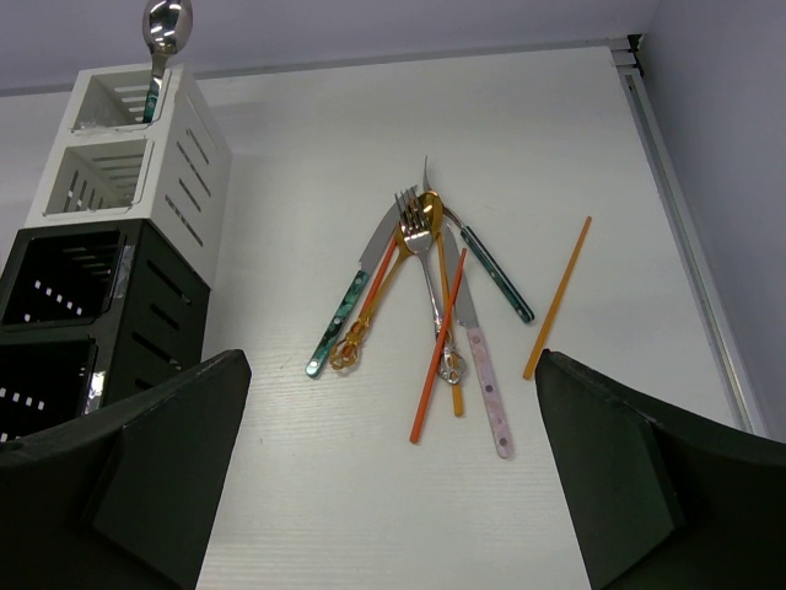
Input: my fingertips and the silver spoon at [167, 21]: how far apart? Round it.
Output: 17in.
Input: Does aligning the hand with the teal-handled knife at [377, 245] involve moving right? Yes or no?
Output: No.
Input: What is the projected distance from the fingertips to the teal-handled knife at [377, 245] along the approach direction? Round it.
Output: 11in.
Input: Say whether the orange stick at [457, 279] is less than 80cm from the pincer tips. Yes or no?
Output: Yes.
